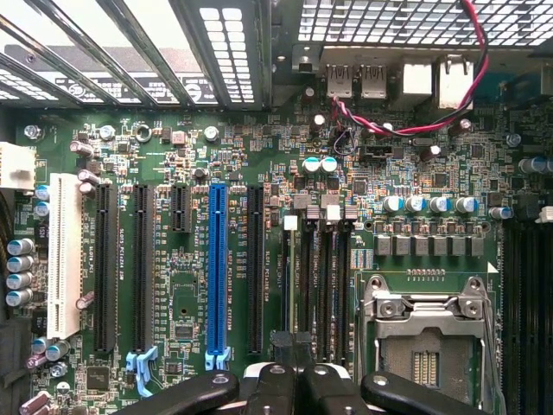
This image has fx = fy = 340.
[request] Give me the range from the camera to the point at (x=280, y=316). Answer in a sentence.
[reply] The z-distance from the camera to the point at (x=280, y=316) is 0.192 m.
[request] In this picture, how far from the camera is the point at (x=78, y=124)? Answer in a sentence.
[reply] From where the picture was taken, the point at (x=78, y=124) is about 0.192 m away.
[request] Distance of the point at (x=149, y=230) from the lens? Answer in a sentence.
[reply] The point at (x=149, y=230) has a depth from the camera of 0.186 m.
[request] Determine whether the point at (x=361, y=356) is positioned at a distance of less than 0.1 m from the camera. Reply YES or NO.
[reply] NO
